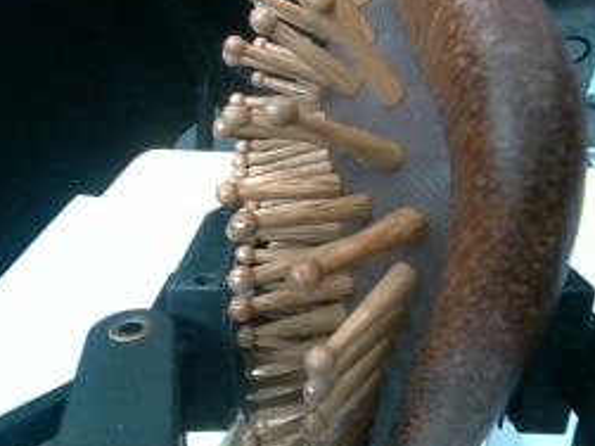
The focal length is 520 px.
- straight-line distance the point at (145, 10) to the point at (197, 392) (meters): 1.45
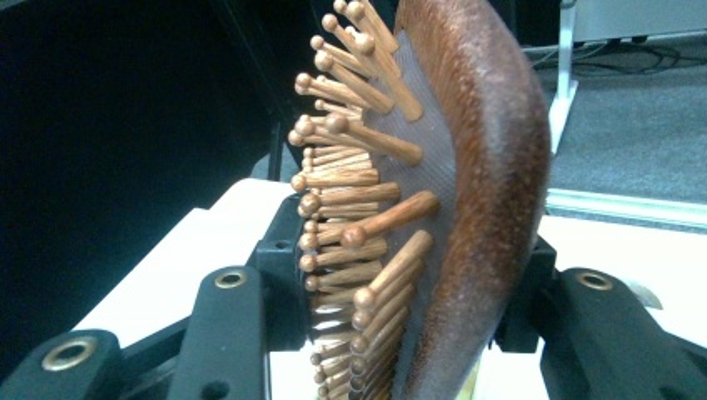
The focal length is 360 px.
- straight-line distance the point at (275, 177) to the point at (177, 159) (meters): 0.39
